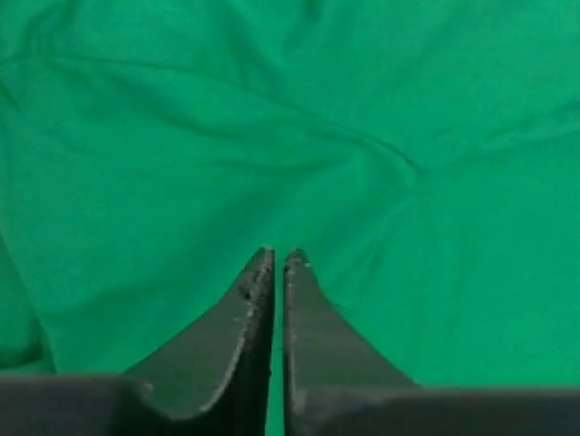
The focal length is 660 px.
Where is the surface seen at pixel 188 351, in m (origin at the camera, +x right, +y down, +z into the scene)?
(-0.014, 0.018, 0.092)

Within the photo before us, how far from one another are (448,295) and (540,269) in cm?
6.0

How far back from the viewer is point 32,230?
0.848 ft

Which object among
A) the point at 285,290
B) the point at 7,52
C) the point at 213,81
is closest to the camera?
the point at 285,290

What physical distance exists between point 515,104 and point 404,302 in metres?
0.12

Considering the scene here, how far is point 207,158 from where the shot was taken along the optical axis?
280mm

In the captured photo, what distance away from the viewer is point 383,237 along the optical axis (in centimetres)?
31.6

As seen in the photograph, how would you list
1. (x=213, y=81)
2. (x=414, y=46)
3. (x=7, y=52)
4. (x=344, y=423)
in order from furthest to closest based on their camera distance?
(x=414, y=46)
(x=213, y=81)
(x=7, y=52)
(x=344, y=423)

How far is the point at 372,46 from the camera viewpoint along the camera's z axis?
29.9 cm

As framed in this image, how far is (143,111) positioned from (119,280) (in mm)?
71

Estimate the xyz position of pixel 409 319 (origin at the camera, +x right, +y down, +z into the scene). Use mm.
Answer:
(60, 50, 327)

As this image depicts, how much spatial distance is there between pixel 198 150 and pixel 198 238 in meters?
0.04

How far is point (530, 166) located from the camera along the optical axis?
34.1 centimetres

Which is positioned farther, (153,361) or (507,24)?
(507,24)

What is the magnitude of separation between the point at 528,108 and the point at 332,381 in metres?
0.29

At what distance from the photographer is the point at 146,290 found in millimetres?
279

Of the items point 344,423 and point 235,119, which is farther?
point 235,119

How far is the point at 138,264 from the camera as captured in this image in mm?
277

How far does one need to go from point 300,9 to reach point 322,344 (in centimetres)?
21.9

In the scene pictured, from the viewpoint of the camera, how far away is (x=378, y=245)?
12.41 inches

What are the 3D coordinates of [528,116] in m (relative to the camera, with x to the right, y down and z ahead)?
(0.125, -0.053, 0.336)

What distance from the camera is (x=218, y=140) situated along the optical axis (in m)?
0.28

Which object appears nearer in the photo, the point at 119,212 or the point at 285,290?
the point at 285,290
